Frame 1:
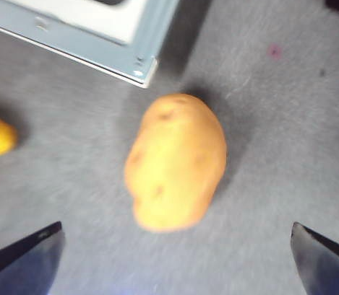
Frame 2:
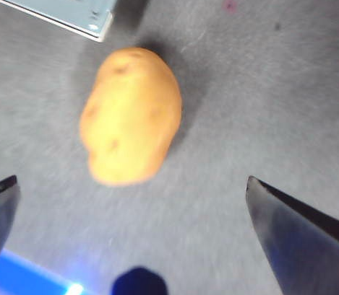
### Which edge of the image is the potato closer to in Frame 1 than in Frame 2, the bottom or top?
Bottom

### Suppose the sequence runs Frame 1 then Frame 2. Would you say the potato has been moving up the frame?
Yes

